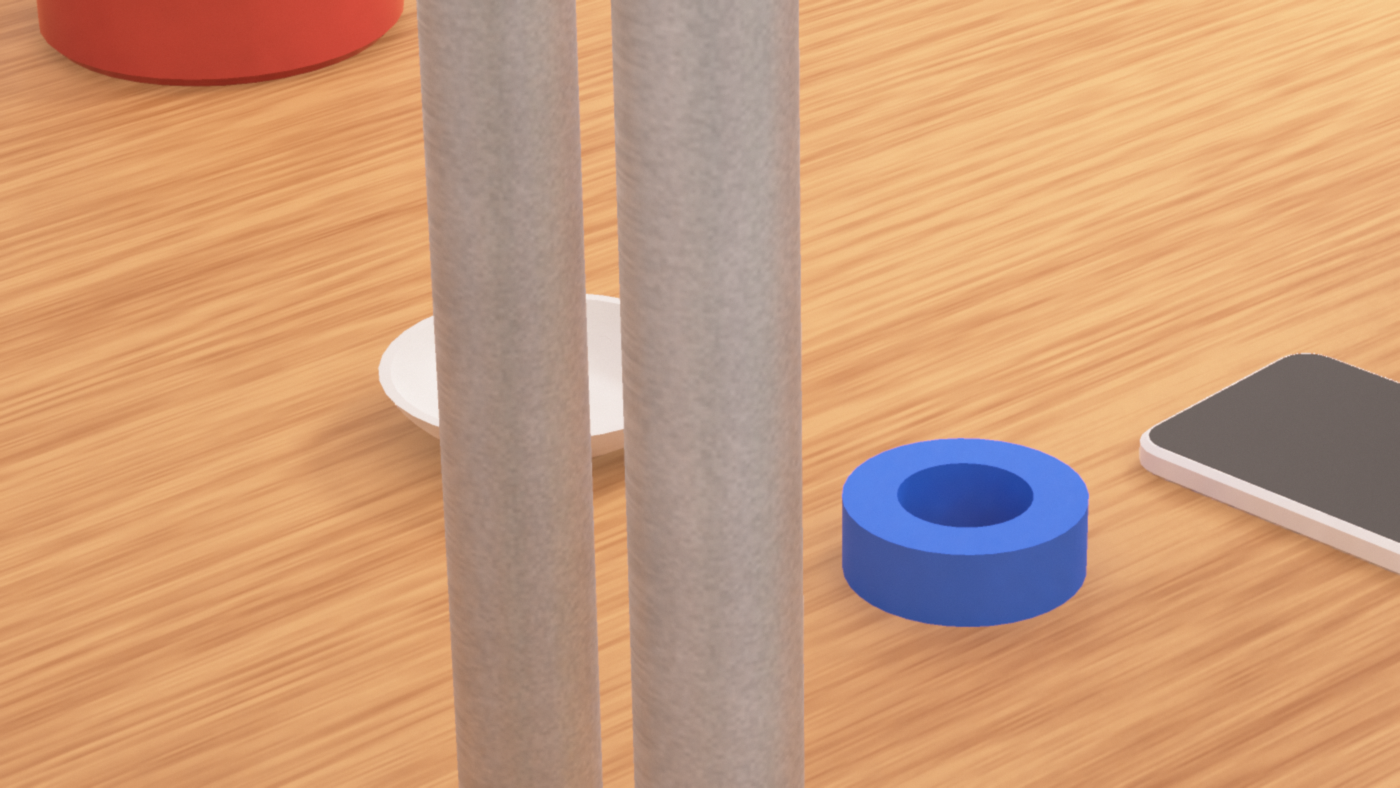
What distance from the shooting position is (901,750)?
85.8cm

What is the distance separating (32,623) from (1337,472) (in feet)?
1.027

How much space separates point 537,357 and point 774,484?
0.340 feet

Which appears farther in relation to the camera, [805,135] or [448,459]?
[805,135]

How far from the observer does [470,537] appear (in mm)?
700

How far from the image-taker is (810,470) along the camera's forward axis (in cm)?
97.5

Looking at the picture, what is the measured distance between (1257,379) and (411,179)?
0.895 ft

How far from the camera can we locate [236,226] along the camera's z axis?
1.113 m

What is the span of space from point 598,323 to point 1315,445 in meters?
0.189

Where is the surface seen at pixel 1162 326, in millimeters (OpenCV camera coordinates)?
(123, -18, 1045)

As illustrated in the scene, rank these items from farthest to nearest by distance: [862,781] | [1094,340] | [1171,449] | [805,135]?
[805,135] → [1094,340] → [1171,449] → [862,781]

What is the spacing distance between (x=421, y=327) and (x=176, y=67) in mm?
224

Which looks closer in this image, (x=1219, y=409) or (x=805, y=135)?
(x=1219, y=409)

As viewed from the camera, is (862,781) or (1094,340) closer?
(862,781)

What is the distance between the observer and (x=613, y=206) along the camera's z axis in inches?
44.14

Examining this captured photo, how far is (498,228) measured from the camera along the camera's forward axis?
67.0 cm

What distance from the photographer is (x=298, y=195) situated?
1.132 metres

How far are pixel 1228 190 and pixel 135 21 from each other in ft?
1.099

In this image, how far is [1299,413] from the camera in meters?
0.980

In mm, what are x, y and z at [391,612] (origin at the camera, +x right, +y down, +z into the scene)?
(-72, 51, 916)

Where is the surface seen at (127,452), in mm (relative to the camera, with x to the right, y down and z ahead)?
(-144, 15, 991)

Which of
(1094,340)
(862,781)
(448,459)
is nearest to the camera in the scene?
(448,459)

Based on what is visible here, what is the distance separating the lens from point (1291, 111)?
1174mm
